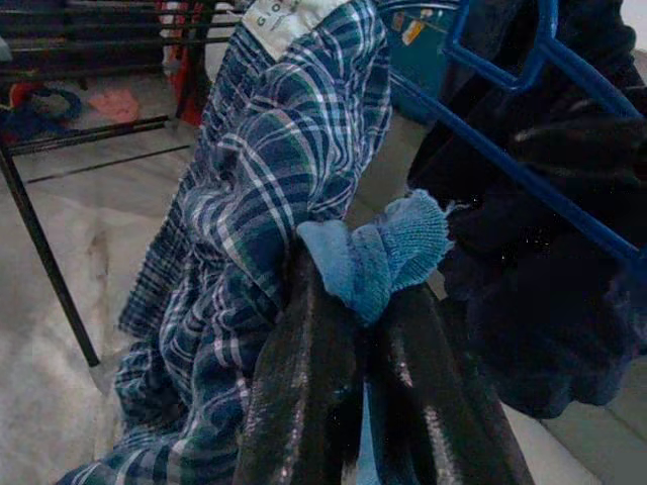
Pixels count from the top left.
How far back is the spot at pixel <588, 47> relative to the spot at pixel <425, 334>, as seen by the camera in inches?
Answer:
The spot at pixel <588, 47> sits 10.1 inches further back.
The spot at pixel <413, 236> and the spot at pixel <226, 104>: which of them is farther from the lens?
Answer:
Looks like the spot at pixel <226, 104>.
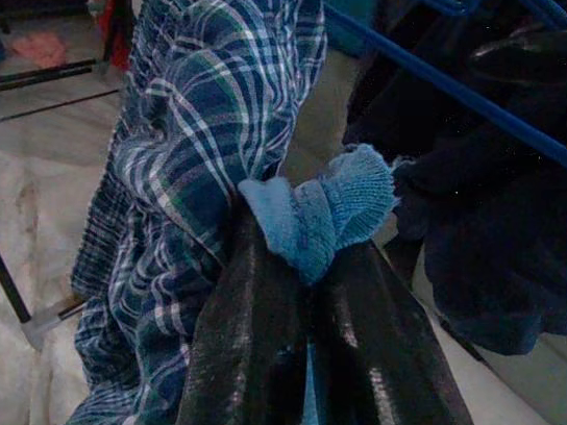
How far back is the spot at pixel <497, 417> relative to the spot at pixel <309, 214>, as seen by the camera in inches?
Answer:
The spot at pixel <497, 417> sits 31.4 inches further back.
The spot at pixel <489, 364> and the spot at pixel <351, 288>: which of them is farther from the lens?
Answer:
Looks like the spot at pixel <489, 364>.
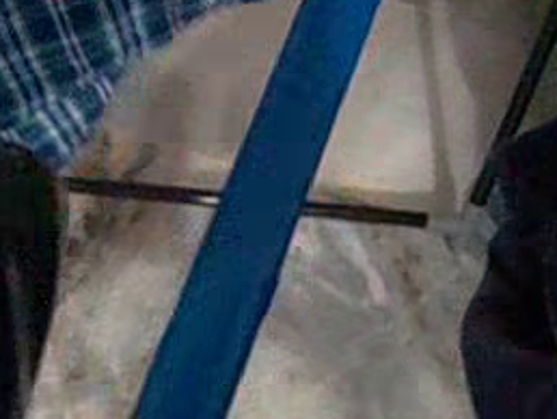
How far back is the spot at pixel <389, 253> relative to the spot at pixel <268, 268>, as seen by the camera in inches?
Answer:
The spot at pixel <389, 253> sits 32.6 inches further back.
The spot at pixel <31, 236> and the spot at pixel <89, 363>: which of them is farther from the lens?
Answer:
Looks like the spot at pixel <89, 363>.
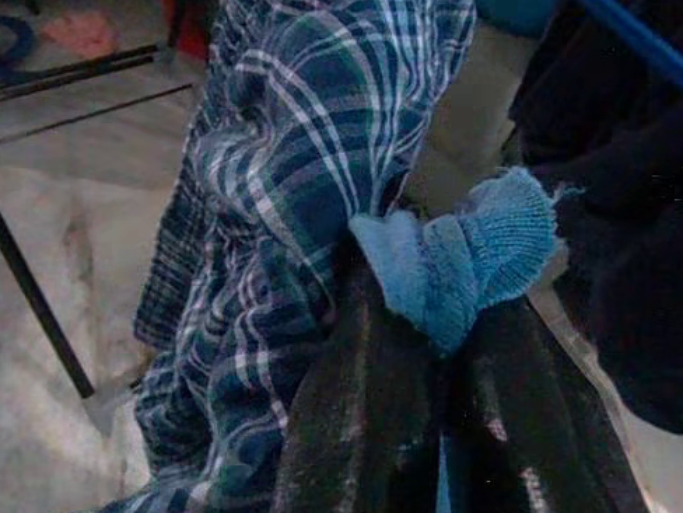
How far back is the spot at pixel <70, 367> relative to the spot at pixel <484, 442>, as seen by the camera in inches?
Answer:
The spot at pixel <70, 367> sits 26.7 inches further back.
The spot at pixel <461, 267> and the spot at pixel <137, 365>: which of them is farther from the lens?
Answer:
Looks like the spot at pixel <137, 365>.
